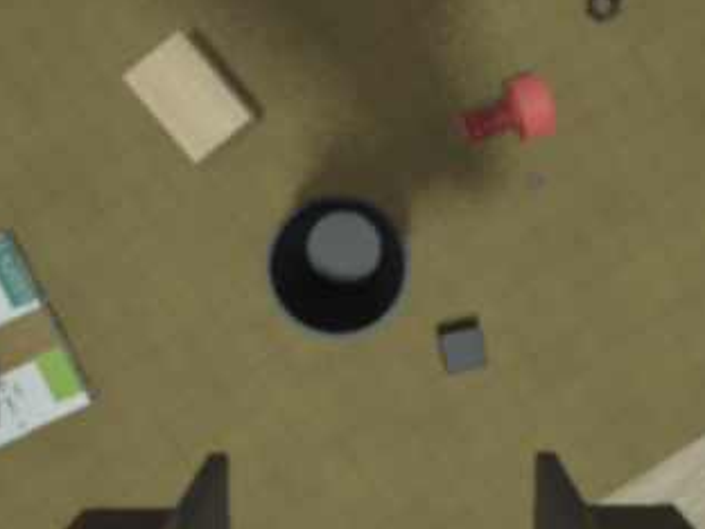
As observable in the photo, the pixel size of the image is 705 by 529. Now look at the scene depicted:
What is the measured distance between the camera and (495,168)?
0.496 meters

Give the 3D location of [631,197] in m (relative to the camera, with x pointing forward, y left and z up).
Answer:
(0.497, -0.182, 0.043)

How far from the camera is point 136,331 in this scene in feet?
1.681

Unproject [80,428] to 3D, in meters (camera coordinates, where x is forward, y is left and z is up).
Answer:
(0.520, 0.175, -0.106)

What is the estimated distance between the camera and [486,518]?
52.2 cm

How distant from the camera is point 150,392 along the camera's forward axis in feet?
1.695

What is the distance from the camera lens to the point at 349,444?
51.8cm

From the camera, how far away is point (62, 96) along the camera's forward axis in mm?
497

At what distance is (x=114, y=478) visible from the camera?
524 mm

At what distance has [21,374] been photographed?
1.646 ft
